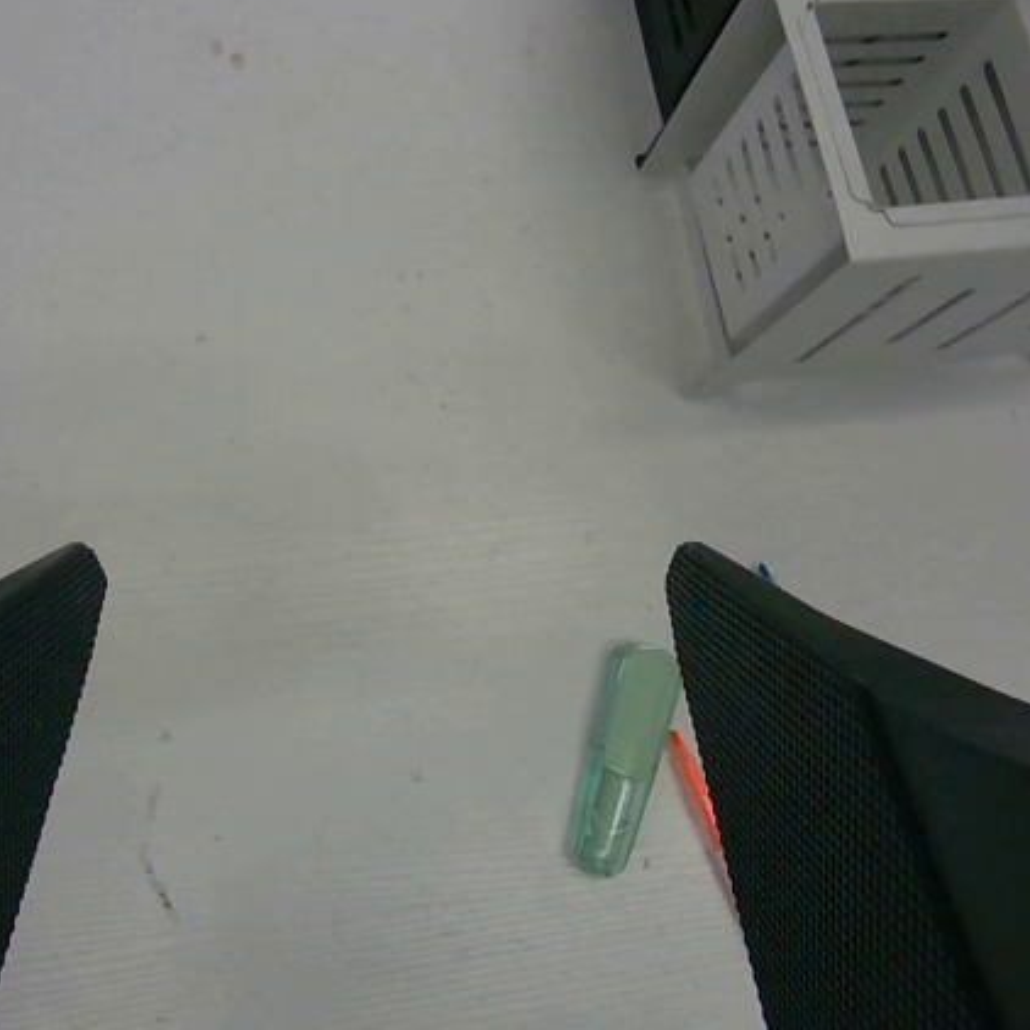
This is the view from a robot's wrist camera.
Q: Please estimate the real-world length of the green marker, taking its longest visible dimension. [centimetres] A rough figure will do.
A: 9 cm.
Q: Estimate the green marker's real width, not how big it looks in the image. [centimetres] A rough figure will do.
A: 3 cm.
Q: Let me know the depth of the green marker. [centimetres] A rough figure will do.
A: 35 cm.
